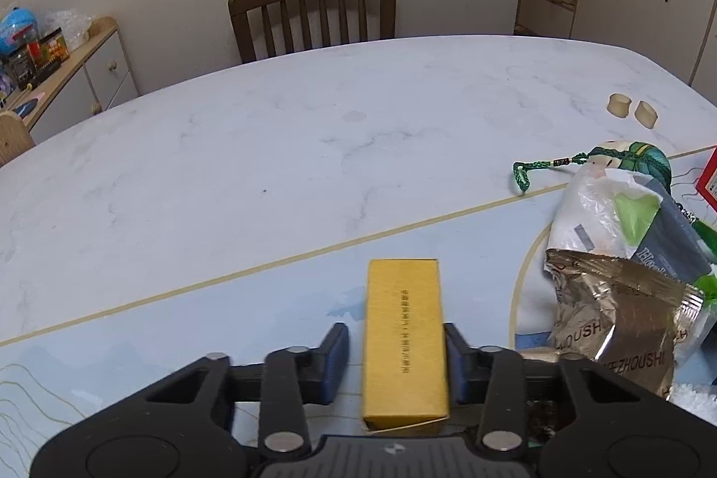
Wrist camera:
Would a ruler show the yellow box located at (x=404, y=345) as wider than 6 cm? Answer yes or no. no
